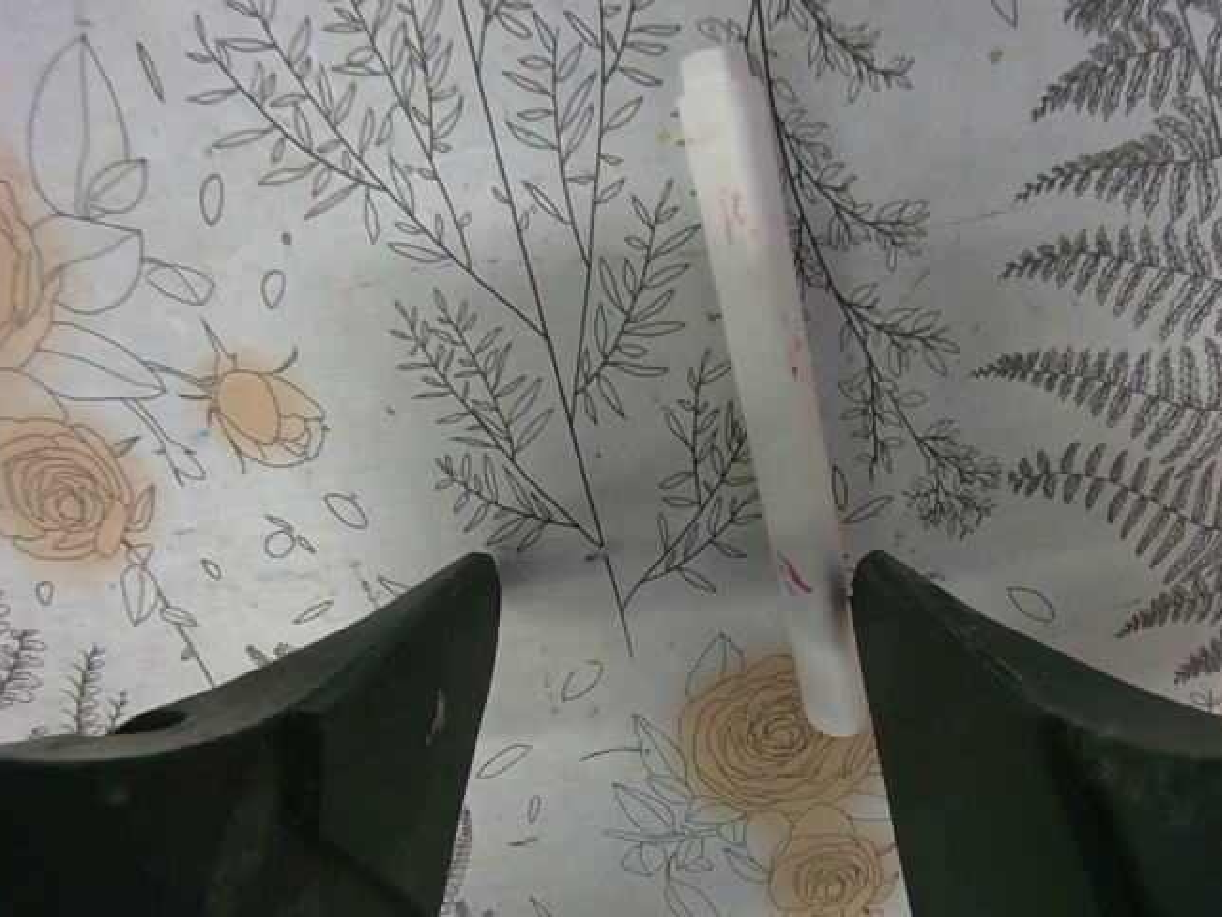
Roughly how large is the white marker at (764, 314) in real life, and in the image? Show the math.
Actual size ≈ 12.2 cm
Opposite edges: (711, 49), (849, 736)
Size in pixels = √((849 - 711)² + (736 - 49)²) = 701 px
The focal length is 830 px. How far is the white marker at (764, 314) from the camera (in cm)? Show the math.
Distance from the camera = focal length × actual size / size in pixels = 830 × 12.2 / 701 = 14.4 cm
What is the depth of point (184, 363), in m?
0.136
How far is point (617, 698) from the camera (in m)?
0.165
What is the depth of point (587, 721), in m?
0.166
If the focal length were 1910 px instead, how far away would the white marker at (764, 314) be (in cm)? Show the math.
Distance from the camera = focal length × actual size / size in pixels = 1910 × 12.2 / 701 = 33.2 cm
